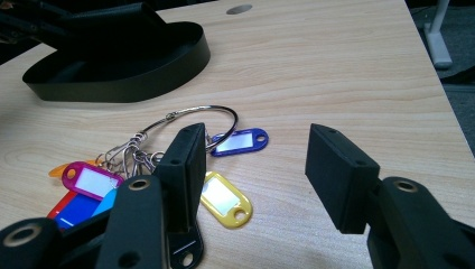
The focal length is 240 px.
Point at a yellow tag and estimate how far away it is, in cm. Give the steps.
Pixel: (226, 203)
Endpoints: (211, 212), (235, 188)
Size in the image = √((235 − 211)² + (212 − 188)²) = 34 px
Physical size ≈ 2.1 cm
Depth = focal length × physical size / size in the image = 240 × 2.1 / 34 = 14.8 cm
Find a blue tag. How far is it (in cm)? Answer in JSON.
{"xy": [248, 140], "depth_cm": 18.3}
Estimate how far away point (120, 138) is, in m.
0.23
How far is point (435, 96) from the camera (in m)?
0.18
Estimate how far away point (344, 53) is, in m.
0.25
